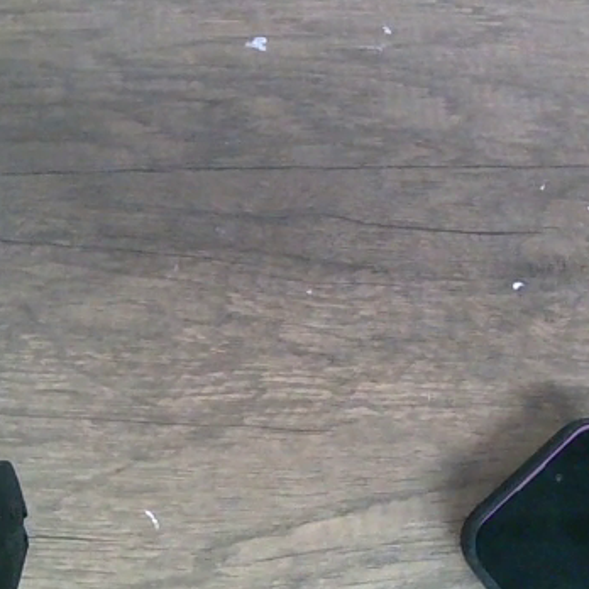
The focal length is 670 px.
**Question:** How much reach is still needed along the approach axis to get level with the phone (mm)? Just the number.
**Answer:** 96

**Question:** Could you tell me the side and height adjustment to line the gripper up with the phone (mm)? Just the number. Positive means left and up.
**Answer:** -79, -115

